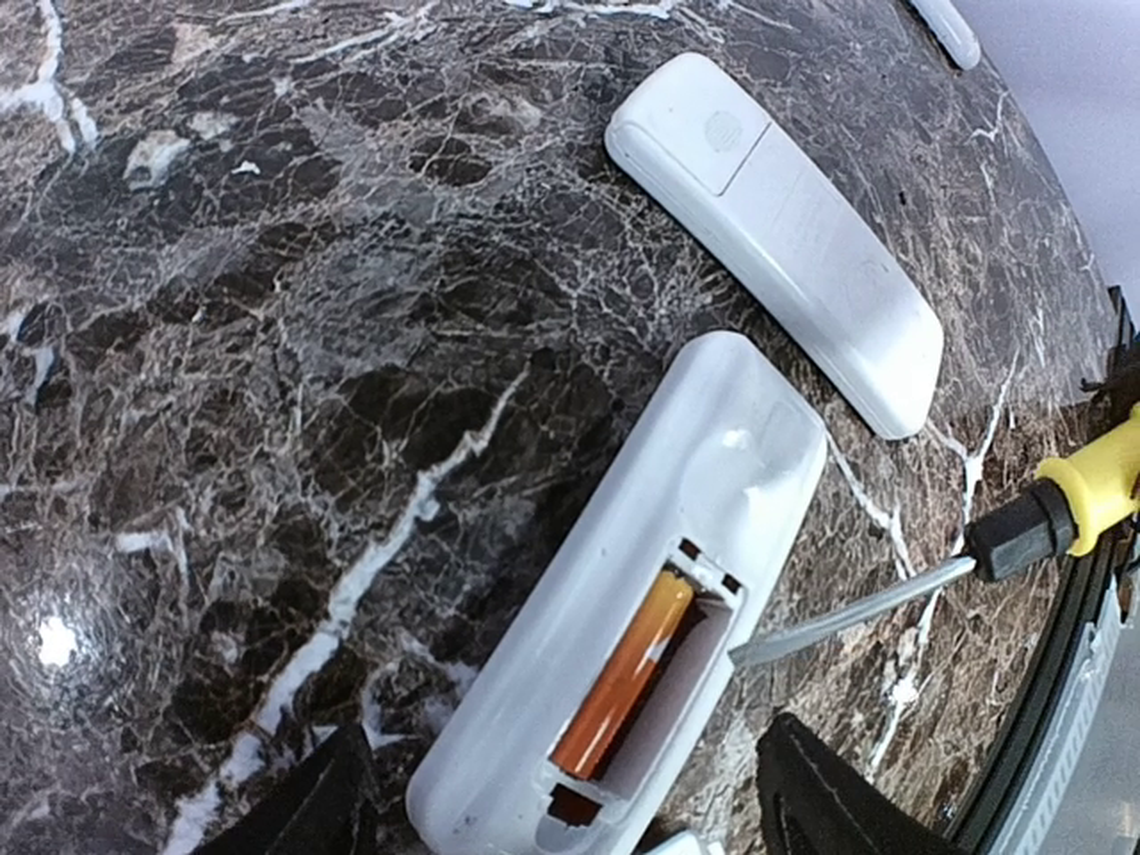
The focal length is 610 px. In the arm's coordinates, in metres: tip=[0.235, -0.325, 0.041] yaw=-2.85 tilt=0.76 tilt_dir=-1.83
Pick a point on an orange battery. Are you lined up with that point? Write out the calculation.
Orange battery: pixel (627, 675)
Going straight down, the gripper lands at: (546, 740)
Gap right in the picture ≈ 0.017 m
Gap up in the picture ≈ 0.011 m
Picture right, in the arm's axes = (cos(yaw), sin(yaw)) = (cos(-2.85), sin(-2.85)) = (-0.958, -0.287)
Picture up, in the arm's axes = (-sin(yaw), cos(yaw)) = (0.287, -0.958)
Move = gap right × picture right + gap up × picture up = 0.017 × (-0.958, -0.287) + 0.011 × (0.287, -0.958) = (-0.013, -0.015) m
Target = tip + move = (0.235, -0.325) + (-0.013, -0.015) = (0.222, -0.340) m
Length of the move = √((-0.013)² + (-0.015)²) = 0.01985 m
Lined up (within 0.02 m)? 0.01985 < 0.02, so yes
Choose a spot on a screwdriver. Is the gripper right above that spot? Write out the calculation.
Screwdriver: pixel (1082, 494)
Going straight down, the gripper lands at: (546, 740)
Gap right in the picture ≈ 0.069 m
Gap up in the picture ≈ 0.038 m
Picture right, in the arm's axes = (cos(yaw), sin(yaw)) = (cos(-2.85), sin(-2.85)) = (-0.958, -0.287)
Picture up, in the arm's axes = (-sin(yaw), cos(yaw)) = (0.287, -0.958)
Move = gap right × picture right + gap up × picture up = 0.069 × (-0.958, -0.287) + 0.038 × (0.287, -0.958) = (-0.055, -0.056) m
Target = tip + move = (0.235, -0.325) + (-0.055, -0.056) = (0.180, -0.381) m
Length of the move = √((-0.055)² + (-0.056)²) = 0.078 m
Lined up (within 0.02 m)? 0.078 ≥ 0.02, so no
